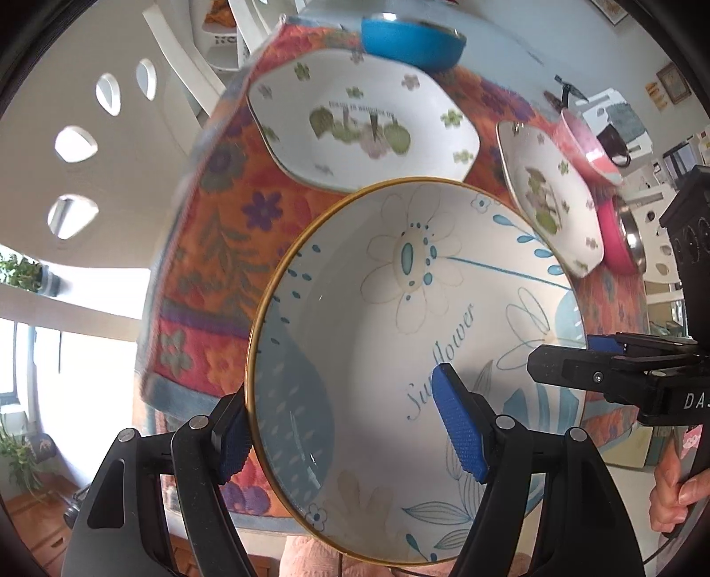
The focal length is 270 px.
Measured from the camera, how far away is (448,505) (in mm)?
113

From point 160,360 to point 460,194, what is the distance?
218mm

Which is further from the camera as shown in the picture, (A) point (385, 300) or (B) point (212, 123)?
(B) point (212, 123)

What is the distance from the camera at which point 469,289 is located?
150 mm

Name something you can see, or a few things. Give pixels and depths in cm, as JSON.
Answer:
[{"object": "floral tablecloth", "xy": [209, 284], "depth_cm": 16.8}, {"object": "sunflower plate", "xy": [400, 320], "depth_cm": 14.0}]

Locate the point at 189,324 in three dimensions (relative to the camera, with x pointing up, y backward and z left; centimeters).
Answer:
(-1.9, -16.0, 11.0)

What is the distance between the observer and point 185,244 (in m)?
0.169

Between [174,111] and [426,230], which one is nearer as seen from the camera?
[426,230]

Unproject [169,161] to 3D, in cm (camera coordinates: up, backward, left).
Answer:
(11.6, -17.5, 15.8)

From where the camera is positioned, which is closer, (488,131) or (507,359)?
(507,359)

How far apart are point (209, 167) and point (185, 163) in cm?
4.4

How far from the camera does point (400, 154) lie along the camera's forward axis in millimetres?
222

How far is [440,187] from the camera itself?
13.0 cm

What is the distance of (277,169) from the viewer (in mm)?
193

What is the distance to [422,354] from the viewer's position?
0.457 feet

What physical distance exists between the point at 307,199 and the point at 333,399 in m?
0.141

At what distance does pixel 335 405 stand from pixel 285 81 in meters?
0.273

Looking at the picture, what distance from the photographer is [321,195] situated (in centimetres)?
19.4
